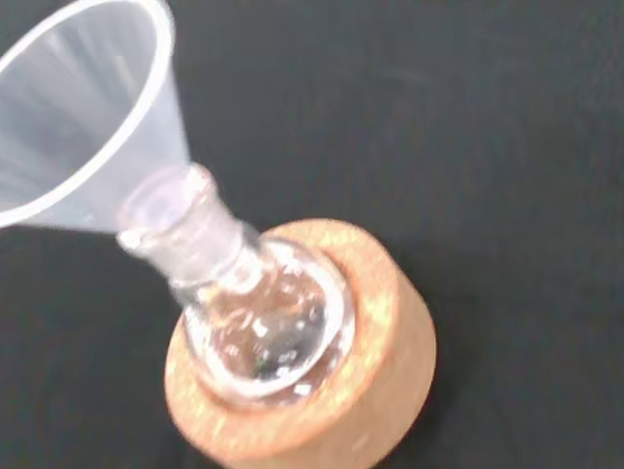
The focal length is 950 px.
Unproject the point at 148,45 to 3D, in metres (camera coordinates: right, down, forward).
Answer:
(-0.035, -0.041, 0.213)

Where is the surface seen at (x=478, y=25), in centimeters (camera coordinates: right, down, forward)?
(6.5, -8.1, 37.1)

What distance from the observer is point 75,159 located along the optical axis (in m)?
0.239

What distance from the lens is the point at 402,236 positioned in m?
0.324

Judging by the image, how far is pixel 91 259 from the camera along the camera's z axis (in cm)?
39.9

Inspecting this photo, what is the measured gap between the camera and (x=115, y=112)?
0.770 ft

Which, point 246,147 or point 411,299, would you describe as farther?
point 246,147

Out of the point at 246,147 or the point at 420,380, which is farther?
the point at 246,147

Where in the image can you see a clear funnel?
(58, 117)

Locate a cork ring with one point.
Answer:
(321, 421)

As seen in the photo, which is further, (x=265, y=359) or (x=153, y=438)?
(x=153, y=438)

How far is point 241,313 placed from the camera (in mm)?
260

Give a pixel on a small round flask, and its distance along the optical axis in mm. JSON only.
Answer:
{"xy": [252, 335], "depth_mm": 262}

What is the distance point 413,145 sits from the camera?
1.143 ft

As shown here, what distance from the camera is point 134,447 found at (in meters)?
0.326

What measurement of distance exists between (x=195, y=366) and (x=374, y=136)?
125 mm

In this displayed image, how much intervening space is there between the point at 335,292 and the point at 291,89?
0.153 meters

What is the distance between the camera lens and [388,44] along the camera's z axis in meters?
0.390

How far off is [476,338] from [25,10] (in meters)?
0.384

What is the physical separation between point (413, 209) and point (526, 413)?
93 millimetres
